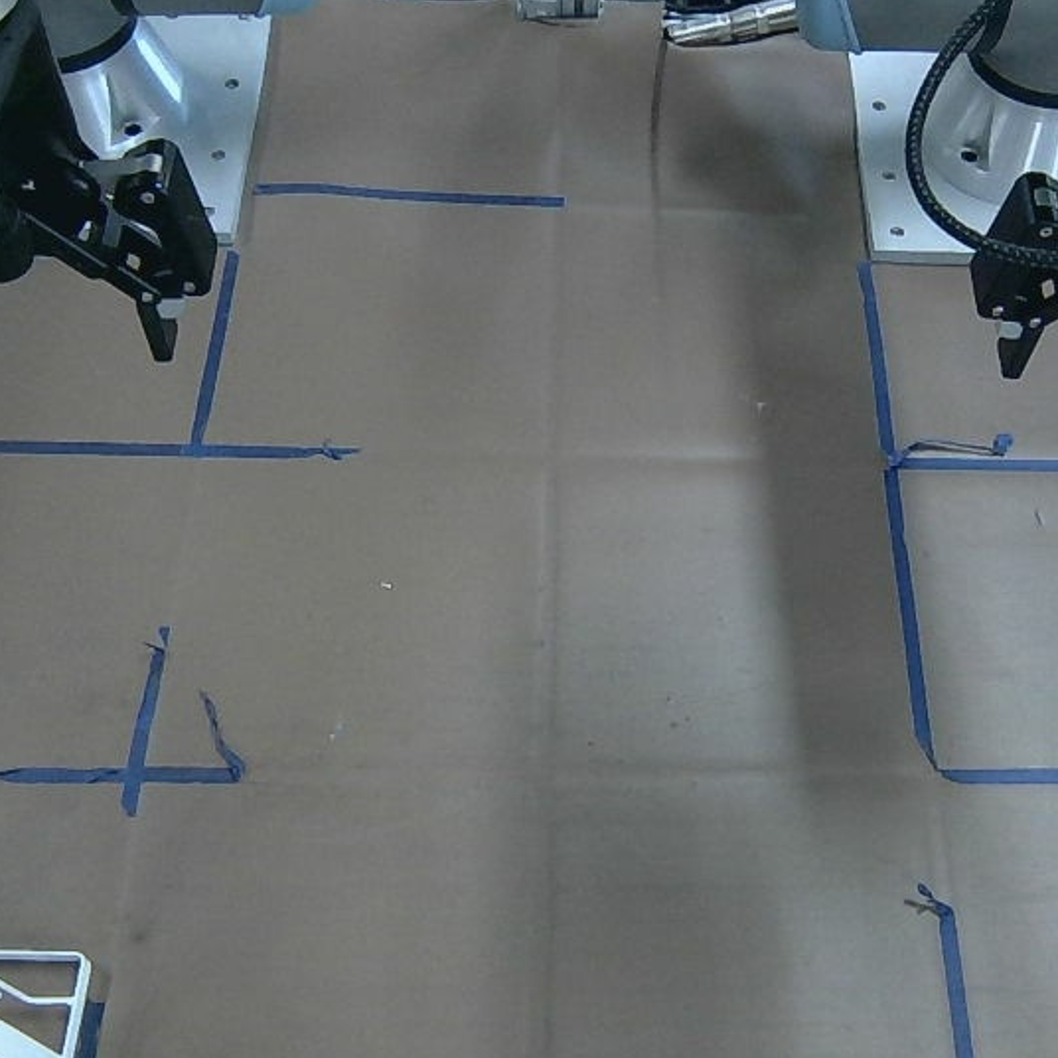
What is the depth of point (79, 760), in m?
0.84
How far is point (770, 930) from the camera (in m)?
0.81
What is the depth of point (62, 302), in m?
1.01
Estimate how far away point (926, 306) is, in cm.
104.8
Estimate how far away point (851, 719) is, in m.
0.88
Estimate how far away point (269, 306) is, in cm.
102.9
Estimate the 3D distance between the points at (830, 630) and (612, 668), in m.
0.15
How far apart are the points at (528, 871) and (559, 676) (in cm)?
13.0
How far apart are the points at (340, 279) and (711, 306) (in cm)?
28.2
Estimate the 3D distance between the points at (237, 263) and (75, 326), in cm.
12.6
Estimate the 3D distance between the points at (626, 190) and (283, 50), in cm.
32.6
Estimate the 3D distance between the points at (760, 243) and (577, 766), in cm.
46.2
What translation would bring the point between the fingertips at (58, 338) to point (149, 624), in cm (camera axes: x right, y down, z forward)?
-6.9, 13.7, 29.6
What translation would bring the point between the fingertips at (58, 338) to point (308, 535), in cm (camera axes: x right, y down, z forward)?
2.5, 7.8, 33.3
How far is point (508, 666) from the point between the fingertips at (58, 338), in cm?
36.9
